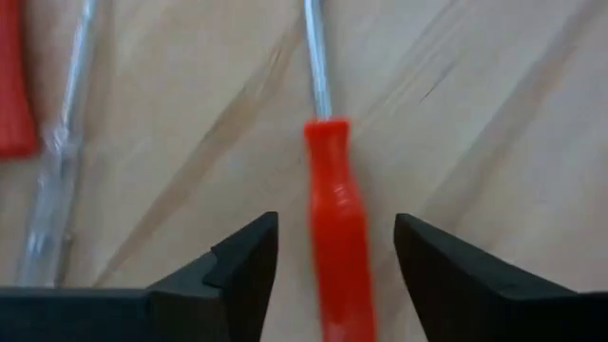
[request] For the gripper to line up with the red screwdriver at (334, 228), what vertical move in the tool frame is needed? Use m. Format: JSON Positive means up.
[reply] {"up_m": -0.001}
